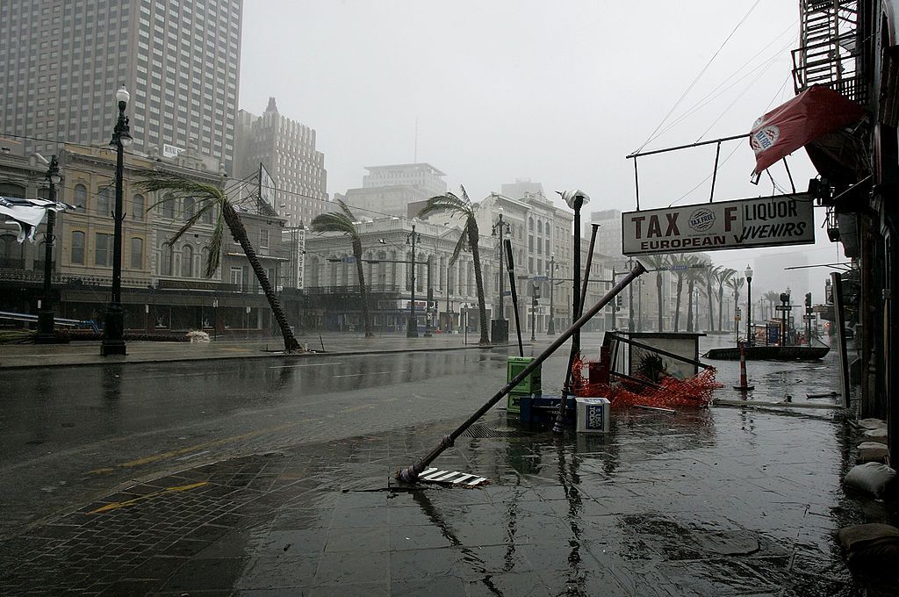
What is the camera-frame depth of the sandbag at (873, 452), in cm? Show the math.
Edge pixels: (855, 452), (888, 452)
True size across the view ≈ 32.2 cm
Size in pixels = 888 - 855 = 33 px
Focal length ≈ 580 px
Distance from the camera = focal length · true size / size in pixels = 580 · 32.2 / 33 = 565.9 cm
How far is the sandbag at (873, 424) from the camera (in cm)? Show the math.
Edge pixels: (857, 424), (885, 422)
True size across the view ≈ 37.2 cm
Size in pixels = √((885 - 857)² + (424 - 422)²) = 28 px
Distance from the camera = focal length · true size / size in pixels = 580 · 37.2 / 28 = 770.6 cm
